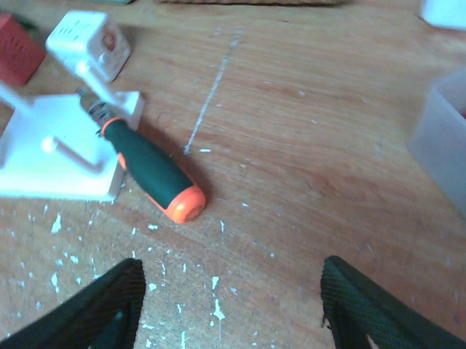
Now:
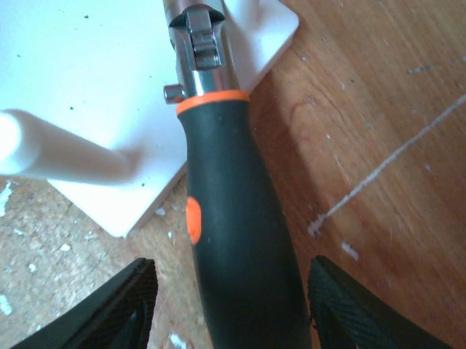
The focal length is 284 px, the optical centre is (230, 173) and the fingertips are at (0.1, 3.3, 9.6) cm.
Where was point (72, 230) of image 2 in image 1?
[90, 214]
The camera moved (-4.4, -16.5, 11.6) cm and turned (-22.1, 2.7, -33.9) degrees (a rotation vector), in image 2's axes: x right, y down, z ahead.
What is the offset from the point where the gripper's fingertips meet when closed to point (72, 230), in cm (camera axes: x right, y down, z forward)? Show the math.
Same point in image 1: (90, 214)
Lens distortion: small
With the camera's turn undone = (90, 214) rotated by (22.1, -2.7, 33.9) degrees = (97, 9)
Shift in y = 9 - 230 = -221 px
Pixels from centre = 9 - 173 = -164 px
Depth = (focal length × move down - pixels from centre × move ahead) / shift = (284 × (-16.5) - (-164) × 11.6) / (-221) = (-4686 - (-1902.4)) / (-221) = -2783.6 / (-221) = 12.6 cm
Right of the camera = (x - centre x) × depth / focal length = (72 - 230) × 12.6 / 284 = -7.0 cm
Down from the camera = (y - centre y) × depth / focal length = (230 - 173) × 12.6 / 284 = 2.5 cm
From the fingertips = (right, down, depth) - fingertips = (-7.0, 2.5, 12.6) - (0.1, 3.3, 9.6) = (-7.1, -0.8, 3.0) cm
Is that point where the fingertips would close? no
